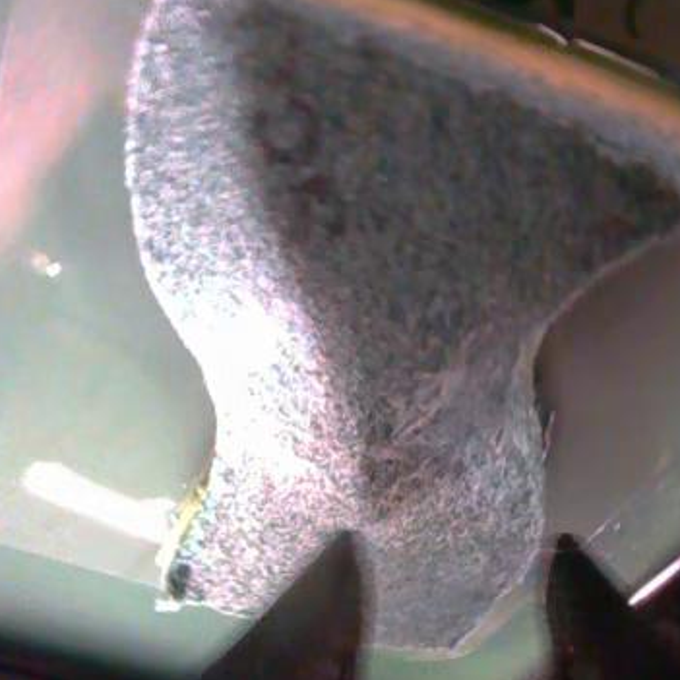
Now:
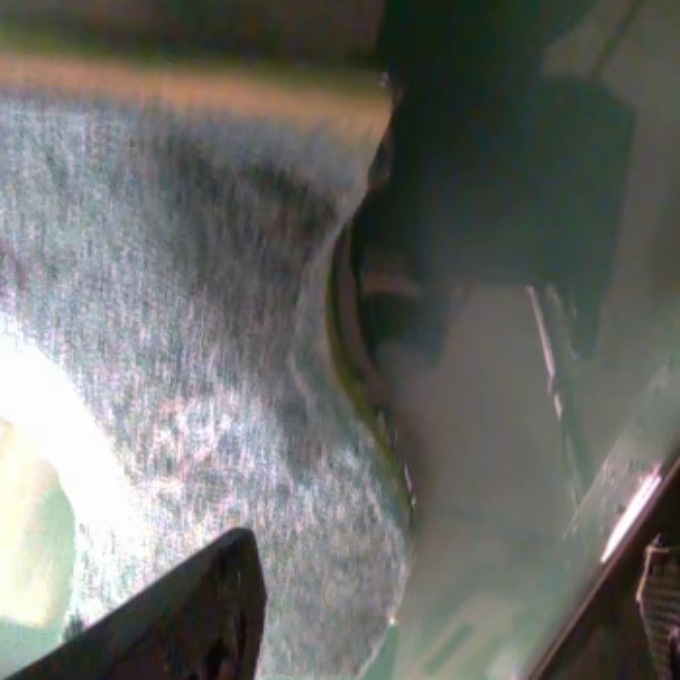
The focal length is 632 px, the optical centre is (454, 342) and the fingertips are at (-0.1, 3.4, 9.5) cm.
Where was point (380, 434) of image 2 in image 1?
[541, 425]
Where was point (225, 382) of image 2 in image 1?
[467, 358]
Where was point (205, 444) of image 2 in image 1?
[425, 415]
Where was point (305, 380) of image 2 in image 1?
[519, 365]
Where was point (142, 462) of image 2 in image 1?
[364, 424]
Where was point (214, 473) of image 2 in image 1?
[415, 447]
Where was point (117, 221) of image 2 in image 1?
[471, 188]
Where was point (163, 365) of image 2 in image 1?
[436, 333]
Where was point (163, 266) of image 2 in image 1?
[491, 238]
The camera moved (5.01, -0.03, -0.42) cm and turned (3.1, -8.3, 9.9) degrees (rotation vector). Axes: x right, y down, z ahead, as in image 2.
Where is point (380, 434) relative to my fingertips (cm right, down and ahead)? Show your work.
Same point in image 1: (541, 425)
Lens distortion: small
Without the rotation = (541, 425) rotated by (-3.1, 8.3, -9.9) degrees = (654, 438)
Parallax in x = 654 - 380 = 274 px
Pixels from centre = 654 - 454 = 200 px
Depth = (focal length * move right - pixels from centre * move ahead) / parallax = (632 * 5.01 - 200 * (-0.42)) / 274 = (3166.32 - (-84)) / 274 = 3250.32 / 274 = 11.9 cm
Right of the camera = (x - centre x) * depth / focal length = (380 - 454) * 11.9 / 632 = -1.4 cm
Down from the camera = (y - centre y) * depth / focal length = (434 - 342) * 11.9 / 632 = 1.7 cm
Offset = (right, down, depth) - fingertips = (-1.4, 1.7, 11.9) - (-0.1, 3.4, 9.5) = (-1.3, -1.7, 2.4) cm
Would closing now pinch that exact spot? no
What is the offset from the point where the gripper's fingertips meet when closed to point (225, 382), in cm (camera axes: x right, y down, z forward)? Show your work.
Same point in image 1: (467, 358)
Lens distortion: small
Without the rotation = (467, 358) rotated by (-3.1, 8.3, -9.9) degrees = (565, 382)
Parallax in x = 565 - 225 = 340 px
Pixels from centre = 565 - 454 = 111 px
Depth = (focal length * move right - pixels from centre * move ahead) / parallax = (632 * 5.01 - 111 * (-0.42)) / 340 = (3166.32 - (-46.62)) / 340 = 3212.94 / 340 = 9.4 cm
Right of the camera = (x - centre x) * depth / focal length = (225 - 454) * 9.4 / 632 = -3.4 cm
Down from the camera = (y - centre y) * depth / focal length = (382 - 342) * 9.4 / 632 = 0.6 cm
Offset = (right, down, depth) - fingertips = (-3.4, 0.6, 9.4) - (-0.1, 3.4, 9.5) = (-3.3, -2.8, -0.1) cm
Would closing now pinch that exact spot? no
